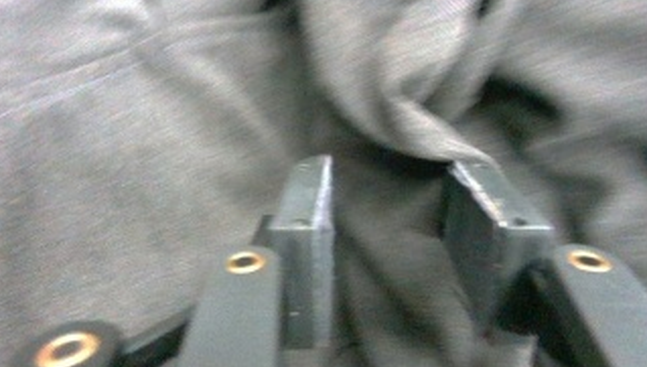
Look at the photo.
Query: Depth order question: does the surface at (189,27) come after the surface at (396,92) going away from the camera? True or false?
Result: true
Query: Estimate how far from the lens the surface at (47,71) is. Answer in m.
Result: 0.144
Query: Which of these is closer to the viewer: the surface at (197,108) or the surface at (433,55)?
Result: surface at (433,55)
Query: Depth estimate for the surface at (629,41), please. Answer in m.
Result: 0.102
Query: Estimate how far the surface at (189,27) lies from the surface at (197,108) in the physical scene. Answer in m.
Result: 0.031
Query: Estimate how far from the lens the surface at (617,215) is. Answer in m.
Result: 0.106
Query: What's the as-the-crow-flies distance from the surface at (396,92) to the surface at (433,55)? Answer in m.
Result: 0.012
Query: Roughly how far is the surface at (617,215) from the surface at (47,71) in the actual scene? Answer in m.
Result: 0.172
